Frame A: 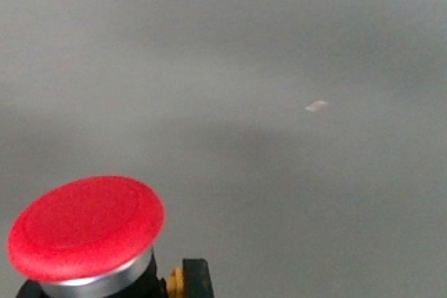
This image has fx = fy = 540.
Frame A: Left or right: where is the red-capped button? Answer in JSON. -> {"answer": "left"}
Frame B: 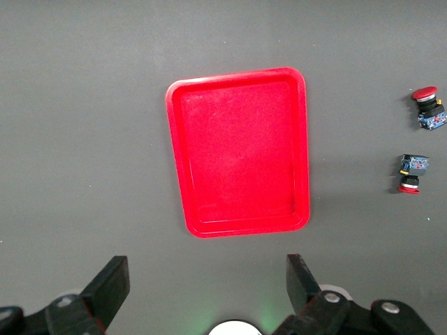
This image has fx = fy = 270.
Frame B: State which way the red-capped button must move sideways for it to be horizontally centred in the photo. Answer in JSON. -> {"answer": "left"}
